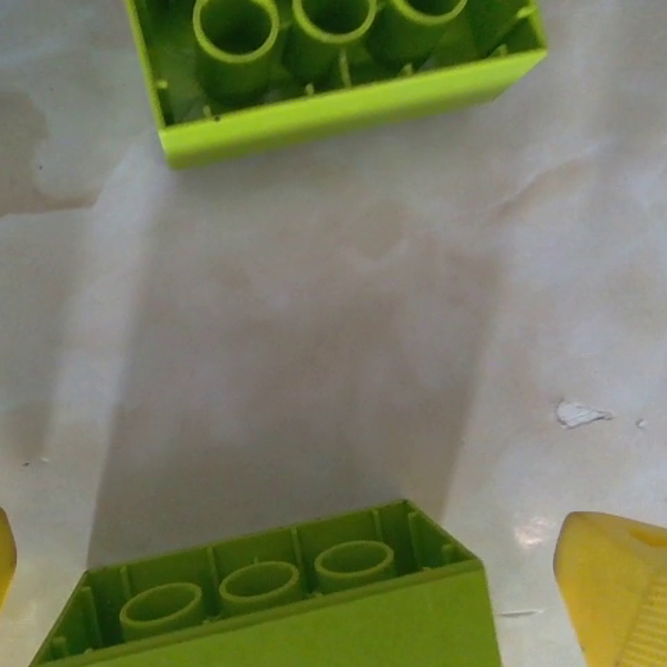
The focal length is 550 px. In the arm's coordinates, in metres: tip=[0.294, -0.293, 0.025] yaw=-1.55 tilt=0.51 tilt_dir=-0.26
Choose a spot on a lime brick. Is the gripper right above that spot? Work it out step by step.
Lime brick: pixel (303, 613)
Spot straight below the gripper: (284, 537)
Error right in the picture ≈ -0.001 m
Error up in the picture ≈ -0.004 m
Picture right, in the arm's axes = (cos(yaw), sin(yaw)) = (cos(-1.55), sin(-1.55)) = (0.021, -1.000)
Picture up, in the arm's axes = (-sin(yaw), cos(yaw)) = (1.000, 0.021)
Move = error right · picture right + error up · picture up = -0.001 · (0.021, -1.000) + (-0.004) · (1.000, 0.021) = (-0.004, 0.001) m
New position = tip + move = (0.294, -0.293) + (-0.004, 0.001) = (0.290, -0.292) m
Length of the move = √((-0.004)² + 0.001²) = 0.004 m
Lined up (within 0.02 m)? 0.004 < 0.02, so yes
